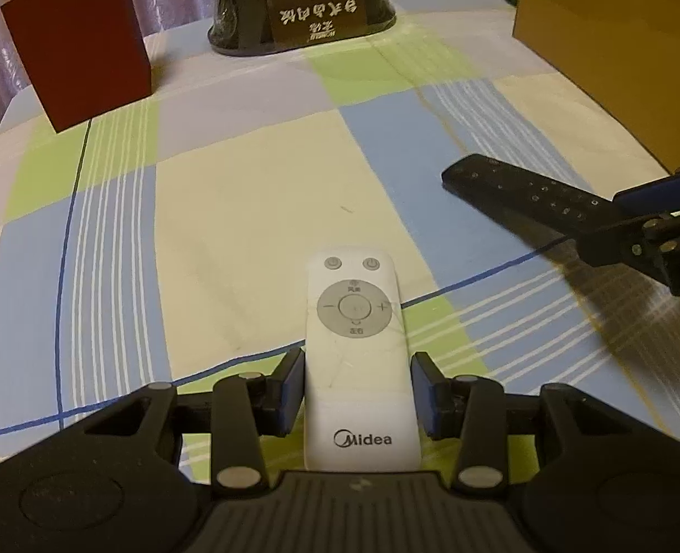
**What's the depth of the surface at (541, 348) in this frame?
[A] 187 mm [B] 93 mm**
A

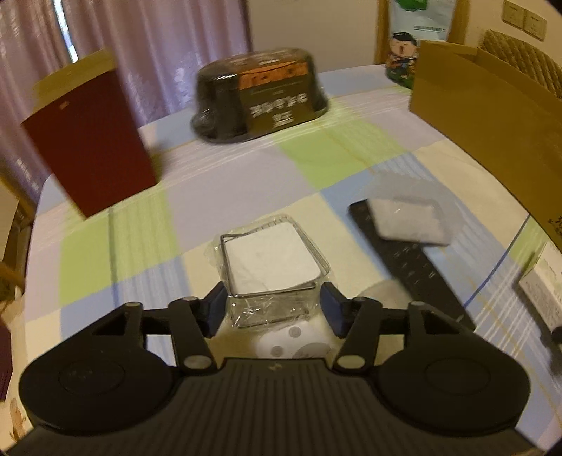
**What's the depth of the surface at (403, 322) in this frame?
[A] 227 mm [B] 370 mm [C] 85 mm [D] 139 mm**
C

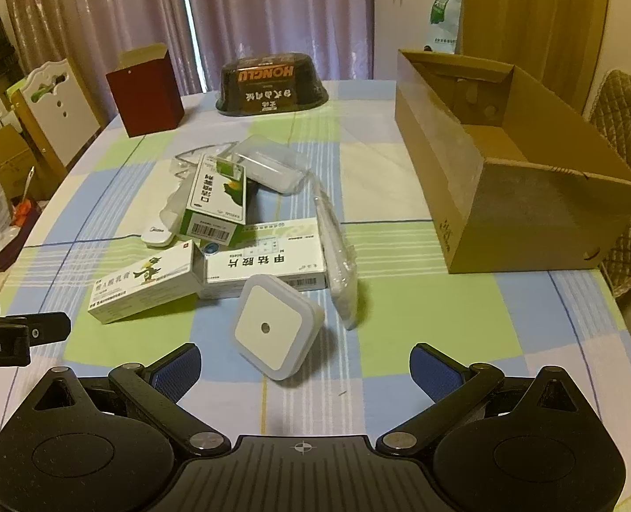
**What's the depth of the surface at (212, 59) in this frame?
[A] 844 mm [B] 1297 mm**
B

